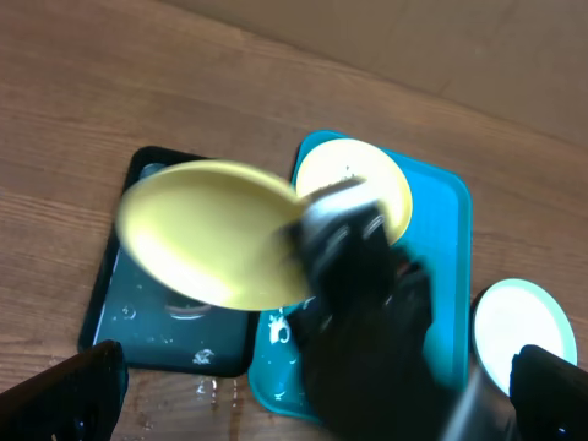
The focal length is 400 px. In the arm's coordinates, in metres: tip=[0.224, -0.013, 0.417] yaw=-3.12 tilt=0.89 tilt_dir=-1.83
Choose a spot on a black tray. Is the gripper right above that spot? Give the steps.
Black tray: at (147, 325)
Where the gripper would land: (204, 376)
Gap right in the picture: about -0.071 m
Gap up in the picture: about 0.057 m
Picture right, in the arm's axes = (cos(yaw), sin(yaw)) = (cos(-3.12), sin(-3.12)) = (-1.000, -0.022)
Picture up, in the arm's axes = (-sin(yaw), cos(yaw)) = (0.022, -1.000)
Move = gap right * picture right + gap up * picture up = -0.071 * (-1.000, -0.022) + 0.057 * (0.022, -1.000) = (0.072, -0.055) m
Target = tip + move = (0.224, -0.013) + (0.072, -0.055) = (0.296, -0.068) m
Distance to move = sqrt(0.072^2 + (-0.055)^2) = 0.091 m
Lined up (within 0.02 m)? 0.091 >= 0.02, so no
